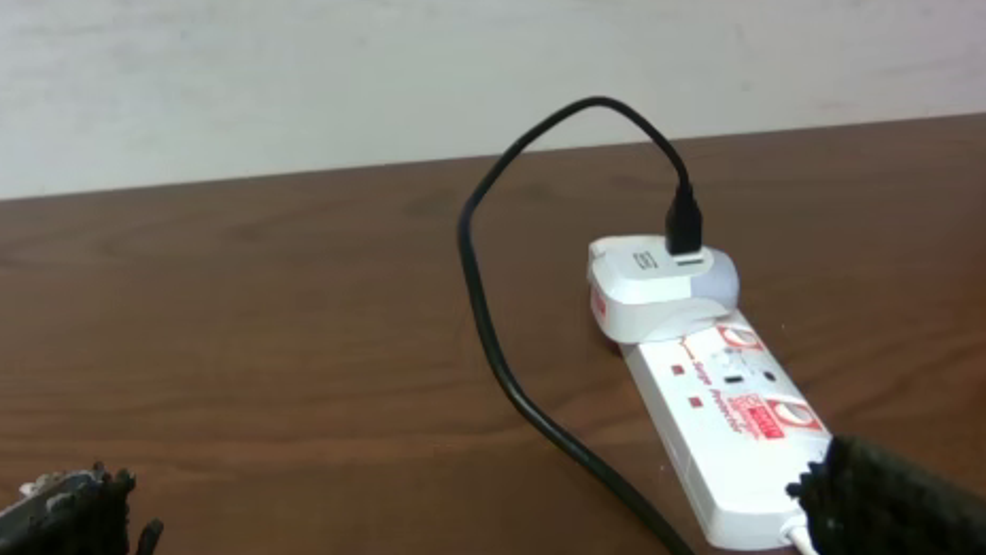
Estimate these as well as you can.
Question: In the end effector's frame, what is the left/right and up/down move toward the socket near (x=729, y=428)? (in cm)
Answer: Right: 11.6 centimeters, then down: 10.7 centimeters

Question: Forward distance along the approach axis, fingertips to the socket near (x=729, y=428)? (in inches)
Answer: 6.3 inches

